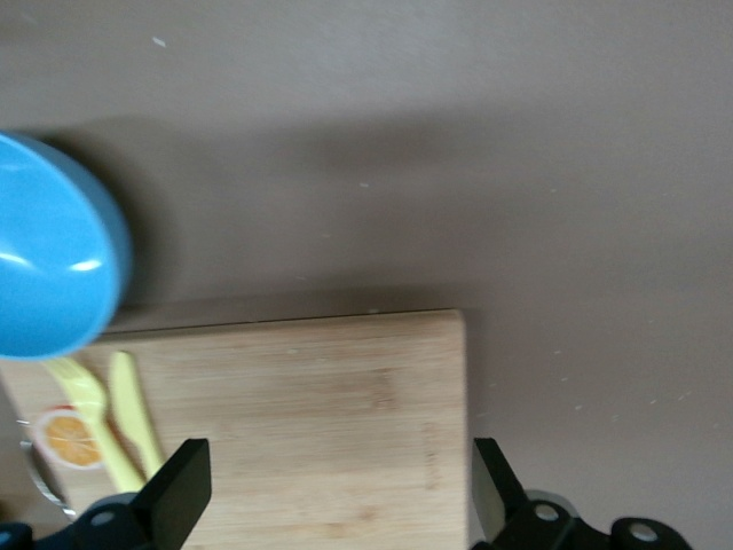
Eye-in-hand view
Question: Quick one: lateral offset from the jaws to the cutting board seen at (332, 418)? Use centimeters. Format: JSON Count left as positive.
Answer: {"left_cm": 1.7}

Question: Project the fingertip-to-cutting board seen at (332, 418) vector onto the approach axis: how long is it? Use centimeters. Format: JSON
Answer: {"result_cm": 15.5}

